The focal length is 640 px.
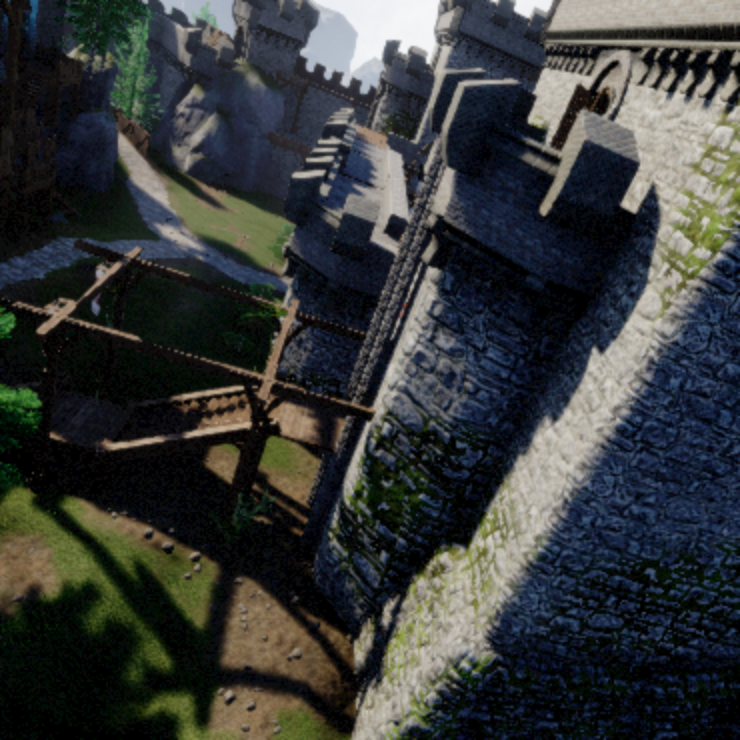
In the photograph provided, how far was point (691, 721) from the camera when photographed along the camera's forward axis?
51.1ft

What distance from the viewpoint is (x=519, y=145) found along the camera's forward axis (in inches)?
590

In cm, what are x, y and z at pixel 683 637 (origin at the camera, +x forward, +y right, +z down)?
(1508, 791, 674)

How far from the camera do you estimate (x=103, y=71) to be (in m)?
52.7

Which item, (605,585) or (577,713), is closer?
(605,585)

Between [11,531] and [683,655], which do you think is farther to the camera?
[11,531]

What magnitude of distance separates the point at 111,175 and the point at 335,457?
3926 cm

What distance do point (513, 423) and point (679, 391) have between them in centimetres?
590

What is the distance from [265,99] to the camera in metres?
65.3

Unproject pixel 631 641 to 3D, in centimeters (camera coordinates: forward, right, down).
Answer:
(1516, 659, 683)

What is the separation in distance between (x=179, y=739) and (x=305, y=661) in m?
4.18

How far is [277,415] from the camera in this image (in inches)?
926

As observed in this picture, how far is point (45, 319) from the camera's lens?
63.3 ft

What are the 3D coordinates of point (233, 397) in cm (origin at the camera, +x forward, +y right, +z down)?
(2502, -510, 111)

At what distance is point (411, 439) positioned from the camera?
18914 millimetres

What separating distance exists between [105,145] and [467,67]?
29558mm

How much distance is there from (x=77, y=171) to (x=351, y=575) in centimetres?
4051

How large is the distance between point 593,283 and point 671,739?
12143 millimetres

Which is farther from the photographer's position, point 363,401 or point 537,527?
point 363,401

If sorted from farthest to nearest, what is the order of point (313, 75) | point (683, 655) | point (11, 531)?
point (313, 75)
point (11, 531)
point (683, 655)

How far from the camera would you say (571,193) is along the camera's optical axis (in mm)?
13666

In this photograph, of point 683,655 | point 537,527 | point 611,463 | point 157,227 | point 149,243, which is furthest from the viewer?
point 157,227

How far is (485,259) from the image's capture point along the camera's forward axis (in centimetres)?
1609
